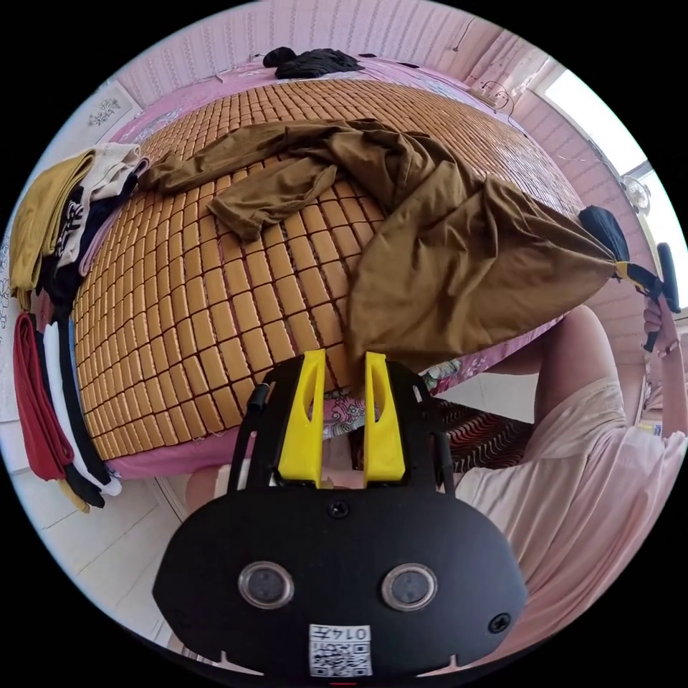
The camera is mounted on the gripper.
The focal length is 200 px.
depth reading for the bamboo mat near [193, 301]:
182 millimetres
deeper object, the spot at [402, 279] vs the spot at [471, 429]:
The spot at [471, 429]
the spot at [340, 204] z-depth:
210 millimetres
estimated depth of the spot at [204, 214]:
186 millimetres
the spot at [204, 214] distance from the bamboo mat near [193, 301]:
122 millimetres
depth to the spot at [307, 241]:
202 millimetres
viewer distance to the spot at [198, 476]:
197 millimetres
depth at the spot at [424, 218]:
205 millimetres
